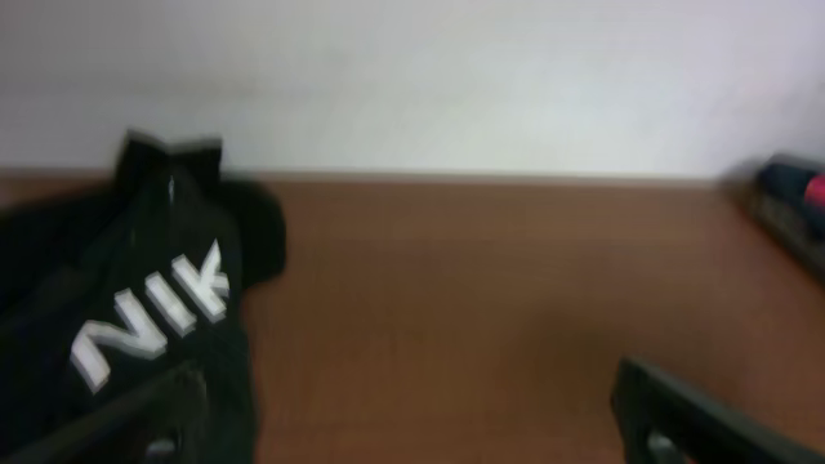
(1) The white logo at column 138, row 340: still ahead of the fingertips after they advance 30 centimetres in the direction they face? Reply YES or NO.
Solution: NO
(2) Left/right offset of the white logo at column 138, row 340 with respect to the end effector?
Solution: left by 24.8 centimetres
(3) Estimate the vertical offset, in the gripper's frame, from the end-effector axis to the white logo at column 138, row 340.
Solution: down by 18.1 centimetres
